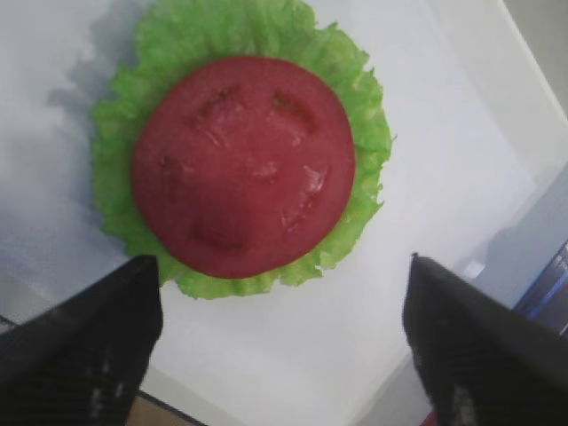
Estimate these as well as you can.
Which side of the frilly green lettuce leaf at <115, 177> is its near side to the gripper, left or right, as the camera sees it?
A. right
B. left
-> A. right
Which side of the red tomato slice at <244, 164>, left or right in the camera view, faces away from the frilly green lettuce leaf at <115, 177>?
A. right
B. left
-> A. right
